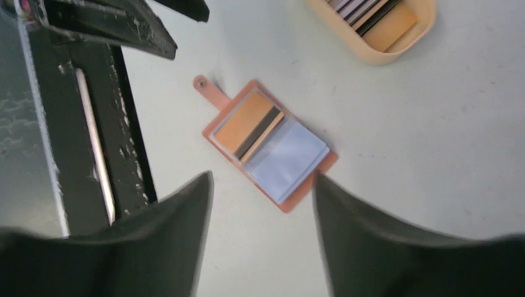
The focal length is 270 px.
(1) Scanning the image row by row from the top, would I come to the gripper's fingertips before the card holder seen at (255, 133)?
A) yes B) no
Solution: B
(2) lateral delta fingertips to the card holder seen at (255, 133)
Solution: 0.4 inches to the left
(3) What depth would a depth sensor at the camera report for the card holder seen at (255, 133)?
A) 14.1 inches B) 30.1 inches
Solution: A
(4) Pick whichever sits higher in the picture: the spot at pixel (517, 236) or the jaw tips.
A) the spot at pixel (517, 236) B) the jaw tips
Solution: B
